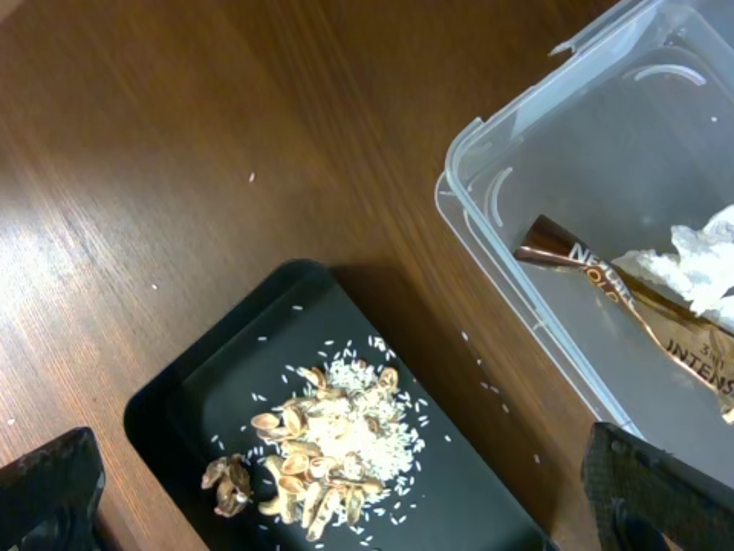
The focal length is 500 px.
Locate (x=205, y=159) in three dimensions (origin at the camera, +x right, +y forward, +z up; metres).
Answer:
(-0.118, 0.359, 0.084)

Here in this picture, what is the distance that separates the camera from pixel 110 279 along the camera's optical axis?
373mm

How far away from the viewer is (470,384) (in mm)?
337

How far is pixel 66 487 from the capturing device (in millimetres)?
82

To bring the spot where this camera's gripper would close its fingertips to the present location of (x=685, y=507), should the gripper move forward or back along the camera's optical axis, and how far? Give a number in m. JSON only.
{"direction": "back", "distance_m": 0.025}

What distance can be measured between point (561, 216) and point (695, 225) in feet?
0.254

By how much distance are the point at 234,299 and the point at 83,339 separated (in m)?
0.131

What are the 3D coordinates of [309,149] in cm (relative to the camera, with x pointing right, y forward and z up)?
(-4.1, 34.7, 8.8)

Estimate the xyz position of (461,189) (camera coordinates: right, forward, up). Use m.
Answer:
(0.060, 0.323, 0.056)

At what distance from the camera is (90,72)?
37.0cm

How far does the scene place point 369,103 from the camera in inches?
13.39

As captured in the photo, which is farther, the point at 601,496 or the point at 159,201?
the point at 159,201

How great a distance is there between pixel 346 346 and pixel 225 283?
100mm

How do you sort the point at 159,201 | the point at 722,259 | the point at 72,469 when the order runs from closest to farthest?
the point at 72,469 < the point at 722,259 < the point at 159,201

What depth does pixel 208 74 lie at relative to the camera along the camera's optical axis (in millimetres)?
356

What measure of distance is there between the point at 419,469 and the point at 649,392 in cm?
15.5

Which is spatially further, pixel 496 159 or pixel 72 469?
pixel 496 159

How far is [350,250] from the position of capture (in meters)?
0.345

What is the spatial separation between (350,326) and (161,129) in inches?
8.00

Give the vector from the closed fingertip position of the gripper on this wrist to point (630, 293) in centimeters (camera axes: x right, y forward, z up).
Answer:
(15.3, 18.8, 2.4)

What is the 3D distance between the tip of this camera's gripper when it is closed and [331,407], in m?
0.255

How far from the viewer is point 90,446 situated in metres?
0.091

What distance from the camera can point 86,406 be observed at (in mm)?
380

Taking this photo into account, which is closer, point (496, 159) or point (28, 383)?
point (496, 159)

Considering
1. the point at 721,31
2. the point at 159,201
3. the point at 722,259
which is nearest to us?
the point at 722,259

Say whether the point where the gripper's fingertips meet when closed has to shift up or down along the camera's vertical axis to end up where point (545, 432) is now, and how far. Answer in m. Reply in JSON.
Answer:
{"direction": "down", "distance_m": 0.070}

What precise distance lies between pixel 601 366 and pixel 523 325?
5.4 centimetres
